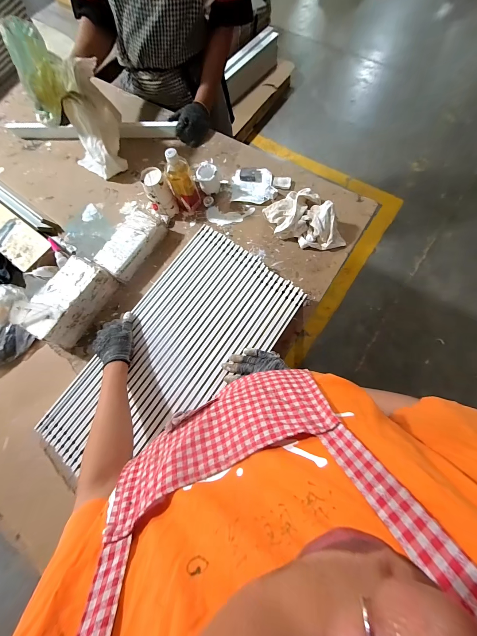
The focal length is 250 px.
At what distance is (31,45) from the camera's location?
621mm

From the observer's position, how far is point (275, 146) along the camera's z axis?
2021mm

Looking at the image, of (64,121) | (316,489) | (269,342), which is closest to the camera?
(316,489)

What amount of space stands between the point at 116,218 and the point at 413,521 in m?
0.974

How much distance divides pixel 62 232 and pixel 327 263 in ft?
2.826

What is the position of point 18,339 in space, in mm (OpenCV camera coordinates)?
(-598, 59, 685)

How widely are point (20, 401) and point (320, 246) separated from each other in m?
0.908

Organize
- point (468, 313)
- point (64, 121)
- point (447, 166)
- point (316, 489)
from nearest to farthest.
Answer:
point (316, 489)
point (64, 121)
point (468, 313)
point (447, 166)

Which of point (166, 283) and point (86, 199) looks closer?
point (166, 283)

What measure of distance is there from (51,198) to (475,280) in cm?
211.0

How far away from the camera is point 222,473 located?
0.734 feet

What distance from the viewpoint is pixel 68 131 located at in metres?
0.793

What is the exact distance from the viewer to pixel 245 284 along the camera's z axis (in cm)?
66.3

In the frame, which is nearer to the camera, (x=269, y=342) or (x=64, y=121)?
(x=269, y=342)

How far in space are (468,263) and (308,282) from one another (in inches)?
56.69

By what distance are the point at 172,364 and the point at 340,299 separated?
123.5 cm

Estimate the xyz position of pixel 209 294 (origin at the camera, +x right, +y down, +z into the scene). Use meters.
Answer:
(-0.076, -0.063, 0.666)

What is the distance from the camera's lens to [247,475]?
21.2cm

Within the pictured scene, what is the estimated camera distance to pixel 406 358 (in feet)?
4.912

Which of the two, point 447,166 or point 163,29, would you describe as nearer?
point 163,29

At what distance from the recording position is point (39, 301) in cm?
63.6

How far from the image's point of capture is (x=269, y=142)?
202.9 cm

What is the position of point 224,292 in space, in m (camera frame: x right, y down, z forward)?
(-0.038, -0.067, 0.664)
